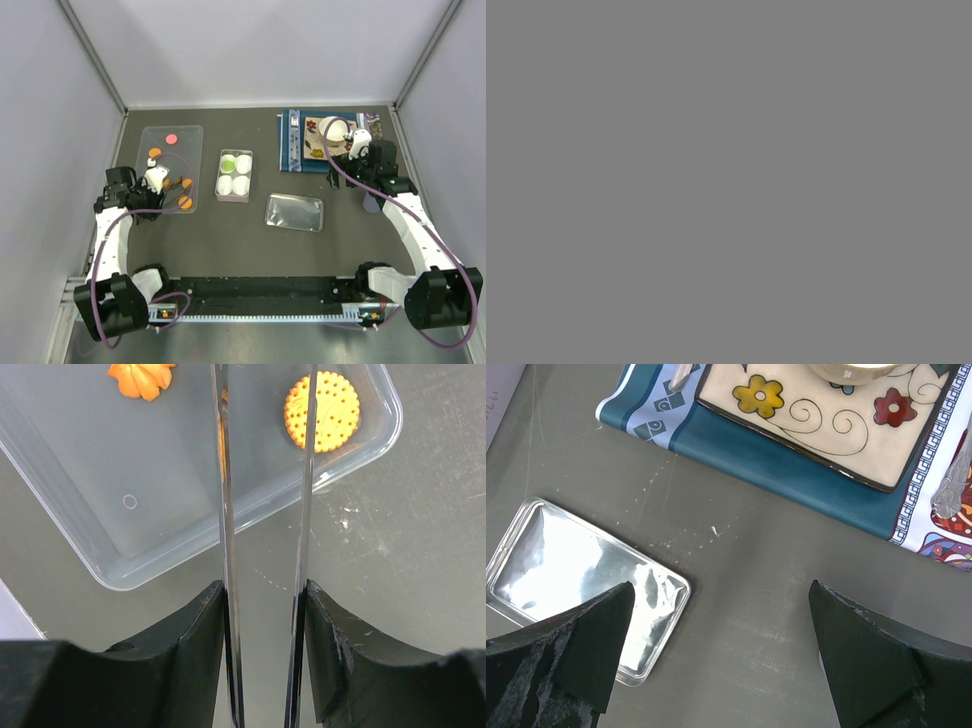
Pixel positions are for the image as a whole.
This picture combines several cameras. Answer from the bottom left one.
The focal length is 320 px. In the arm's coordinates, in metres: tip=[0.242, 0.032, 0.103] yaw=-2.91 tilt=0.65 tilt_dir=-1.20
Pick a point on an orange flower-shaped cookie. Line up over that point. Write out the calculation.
Orange flower-shaped cookie: pixel (142, 374)
Spot straight below the gripper: (279, 546)
Error right in the picture ≈ -0.085 m
Error up in the picture ≈ 0.117 m
Picture right, in the arm's axes = (cos(yaw), sin(yaw)) = (cos(-2.91), sin(-2.91)) = (-0.973, -0.230)
Picture up, in the arm's axes = (-sin(yaw), cos(yaw)) = (0.230, -0.973)
Move = error right × picture right + error up × picture up = -0.085 × (-0.973, -0.230) + 0.117 × (0.230, -0.973) = (0.110, -0.094) m
Goal = tip + move = (0.242, 0.032) + (0.110, -0.094) = (0.352, -0.062) m
Length of the move = √(0.110² + (-0.094)²) = 0.145 m
Lined up before moving (within 0.02 m)? 0.145 ≥ 0.02, so no
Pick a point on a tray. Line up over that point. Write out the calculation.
Tray: pixel (121, 574)
Spot straight below the gripper: (279, 546)
Error right in the picture ≈ -0.123 m
Error up in the picture ≈ -0.021 m
Picture right, in the arm's axes = (cos(yaw), sin(yaw)) = (cos(-2.91), sin(-2.91)) = (-0.973, -0.230)
Picture up, in the arm's axes = (-sin(yaw), cos(yaw)) = (0.230, -0.973)
Move = error right × picture right + error up × picture up = -0.123 × (-0.973, -0.230) + (-0.021) × (0.230, -0.973) = (0.115, 0.049) m
Goal = tip + move = (0.242, 0.032) + (0.115, 0.049) = (0.357, 0.081) m
Length of the move = √(0.115² + 0.049²) = 0.125 m
Lined up before moving (within 0.02 m)? 0.125 ≥ 0.02, so no
